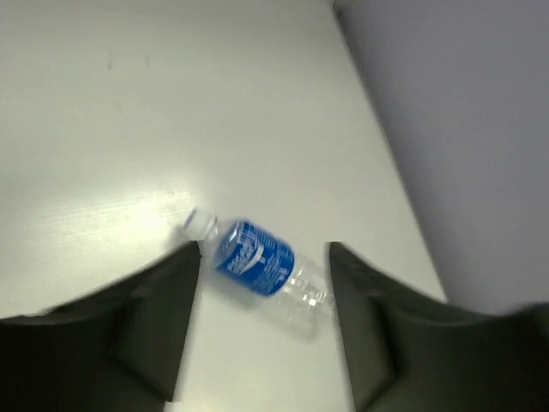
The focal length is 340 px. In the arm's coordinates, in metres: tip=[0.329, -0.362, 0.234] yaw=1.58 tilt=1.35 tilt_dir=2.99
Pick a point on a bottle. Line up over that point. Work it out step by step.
Bottle: at (237, 248)
Where the gripper would land: (141, 304)
Offset right in the picture ≈ 0.068 m
Offset up in the picture ≈ 0.051 m
Picture right, in the arm's axes = (cos(yaw), sin(yaw)) = (cos(1.58), sin(1.58)) = (-0.009, 1.000)
Picture up, in the arm's axes = (-sin(yaw), cos(yaw)) = (-1.000, -0.009)
Move = offset right × picture right + offset up × picture up = 0.068 × (-0.009, 1.000) + 0.051 × (-1.000, -0.009) = (-0.052, 0.068) m
Target = tip + move = (0.329, -0.362) + (-0.052, 0.068) = (0.277, -0.294) m
Distance to move = √((-0.052)² + 0.068²) = 0.086 m
Lined up before the move (within 0.02 m)? 0.086 ≥ 0.02, so no
